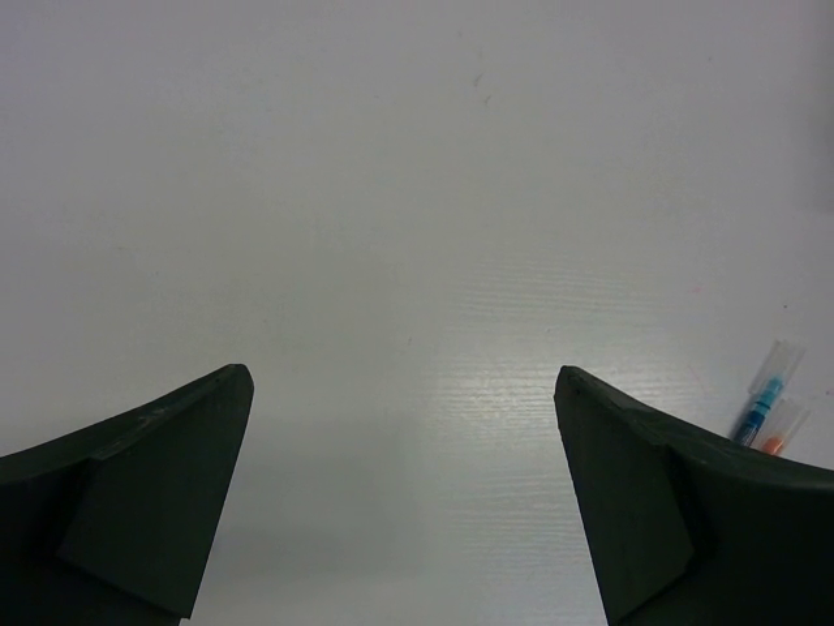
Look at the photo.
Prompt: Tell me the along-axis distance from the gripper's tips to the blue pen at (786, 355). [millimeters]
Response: Looks like 109mm.

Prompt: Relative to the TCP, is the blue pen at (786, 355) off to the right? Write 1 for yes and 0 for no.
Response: 1

